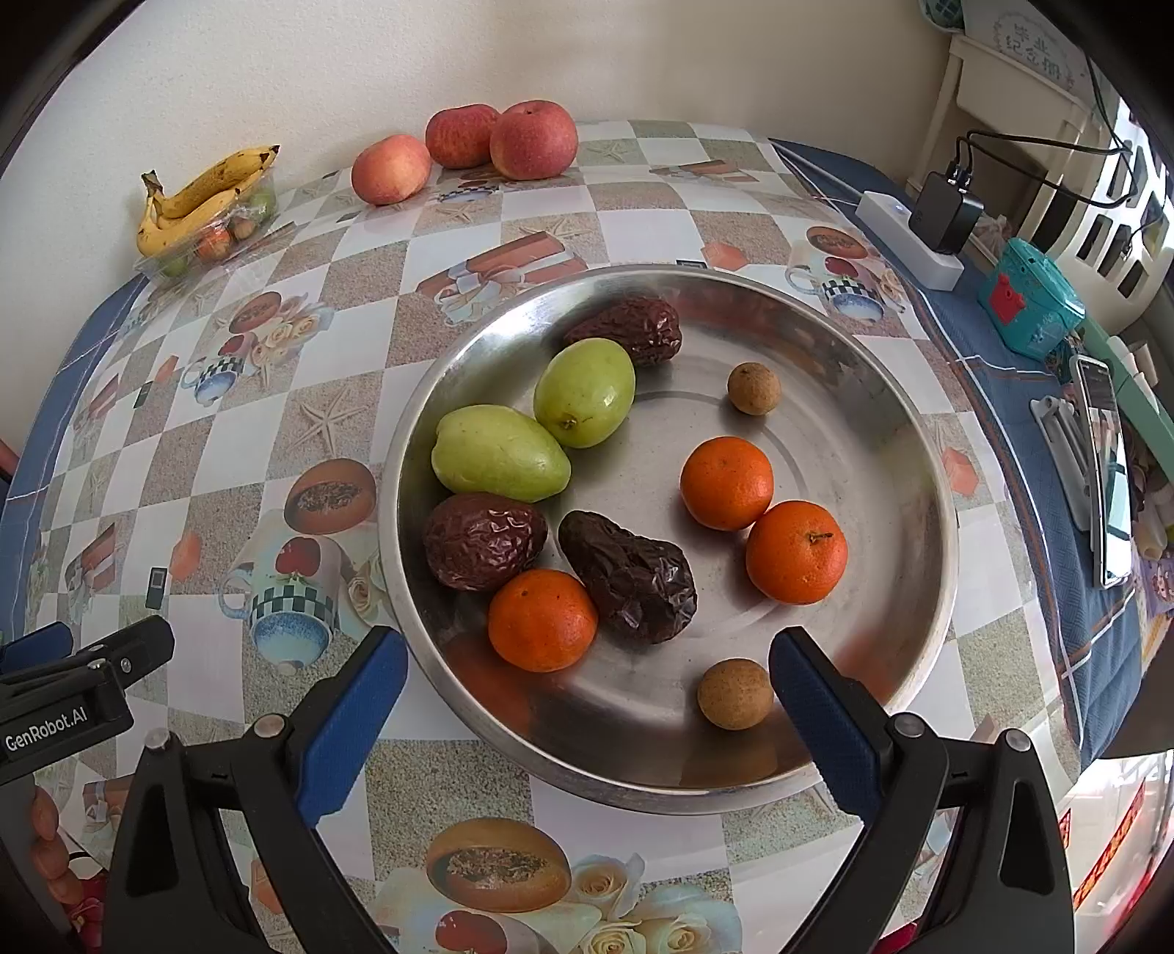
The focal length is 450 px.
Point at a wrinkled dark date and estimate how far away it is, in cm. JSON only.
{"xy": [629, 578], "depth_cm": 13.0}
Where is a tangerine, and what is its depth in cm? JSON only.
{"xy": [541, 621], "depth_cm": 13.2}
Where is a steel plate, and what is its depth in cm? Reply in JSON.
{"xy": [905, 414], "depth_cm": 16.2}
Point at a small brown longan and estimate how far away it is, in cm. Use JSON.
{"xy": [736, 694], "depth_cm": 12.7}
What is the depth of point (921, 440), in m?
0.15
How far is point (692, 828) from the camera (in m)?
0.12
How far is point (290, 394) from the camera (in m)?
0.21
